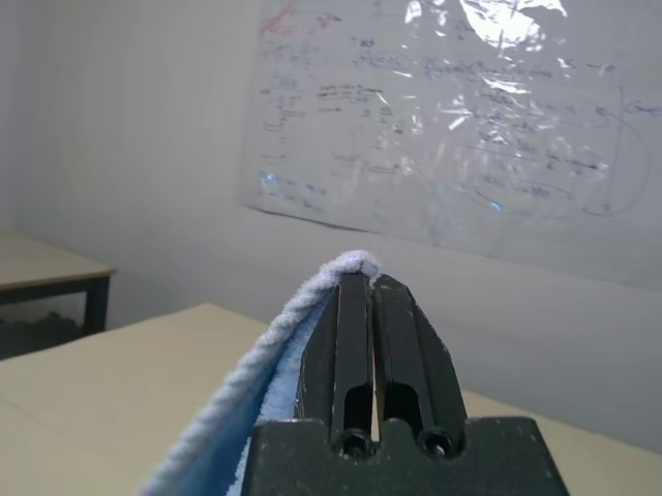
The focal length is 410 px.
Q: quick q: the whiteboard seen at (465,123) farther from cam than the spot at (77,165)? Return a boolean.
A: False
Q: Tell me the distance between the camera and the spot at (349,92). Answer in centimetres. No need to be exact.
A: 93 cm
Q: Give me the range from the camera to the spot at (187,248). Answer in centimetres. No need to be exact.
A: 117 cm
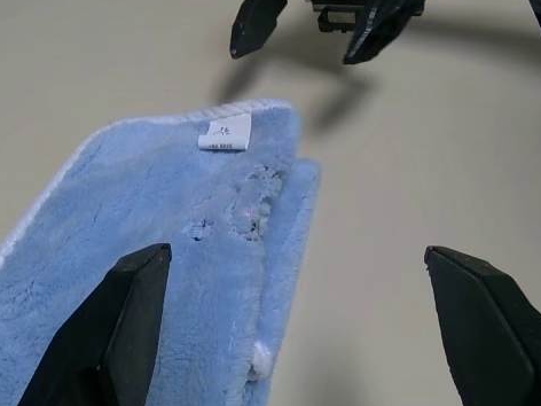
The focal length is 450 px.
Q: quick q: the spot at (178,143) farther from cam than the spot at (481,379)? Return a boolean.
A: True
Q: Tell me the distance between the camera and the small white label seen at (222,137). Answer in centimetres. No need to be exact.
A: 26 cm
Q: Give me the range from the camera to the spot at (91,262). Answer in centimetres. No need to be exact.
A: 21 cm
